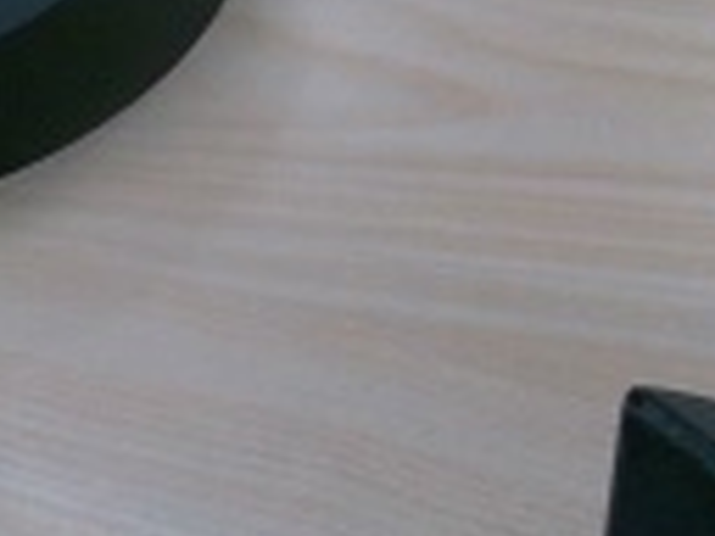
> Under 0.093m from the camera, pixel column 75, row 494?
no
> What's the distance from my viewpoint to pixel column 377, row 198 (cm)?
21.9cm
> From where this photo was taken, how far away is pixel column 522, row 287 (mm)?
202mm
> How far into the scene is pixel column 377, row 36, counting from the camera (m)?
0.248m
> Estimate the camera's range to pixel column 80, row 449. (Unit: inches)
7.4in
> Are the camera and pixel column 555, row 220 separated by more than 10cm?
yes
